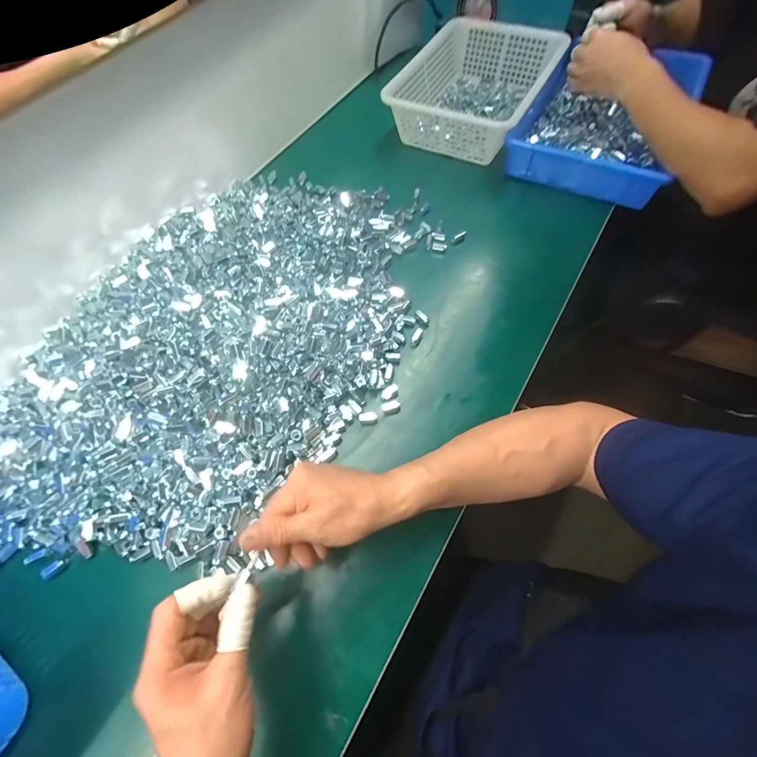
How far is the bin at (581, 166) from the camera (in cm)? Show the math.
Opposite edges: (506, 135), (672, 180)
Actual span ~ 26.8 cm
Span in pixels = sqrt((672 - 506)**2 + (180 - 135)**2) = 172 px
Focal length ~ 360 px
Depth = focal length * actual span / span in pixels = 360 * 26.8 / 172 = 56.1 cm
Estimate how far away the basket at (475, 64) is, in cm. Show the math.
Opposite edges: (381, 98), (569, 38)
Actual span ~ 34.7 cm
Span in pixels = sqrt((569 - 381)**2 + (98 - 38)**2) = 197 px
Depth = focal length * actual span / span in pixels = 360 * 34.7 / 197 = 63.4 cm
